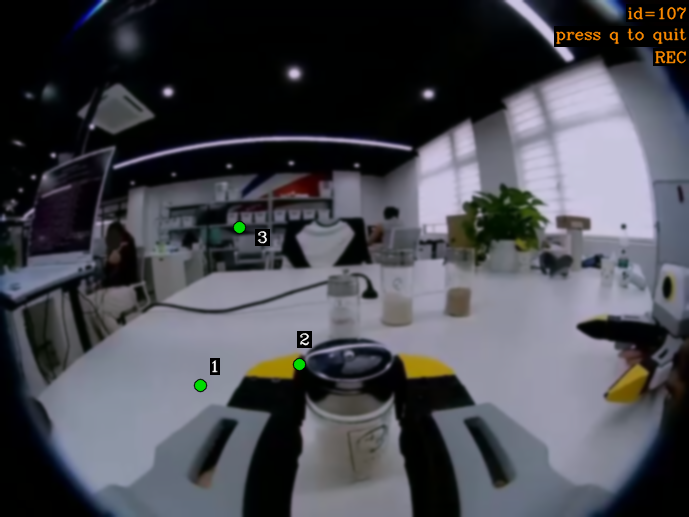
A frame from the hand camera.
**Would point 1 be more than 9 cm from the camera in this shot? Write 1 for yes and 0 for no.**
1

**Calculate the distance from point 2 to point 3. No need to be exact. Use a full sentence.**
The Euclidean distance from point 2 to point 3 measures 527 cm.

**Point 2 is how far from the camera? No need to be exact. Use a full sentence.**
The photo places point 2 at a depth of 10 cm.

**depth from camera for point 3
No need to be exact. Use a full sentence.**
The camera depth at point 3 is 467 cm.

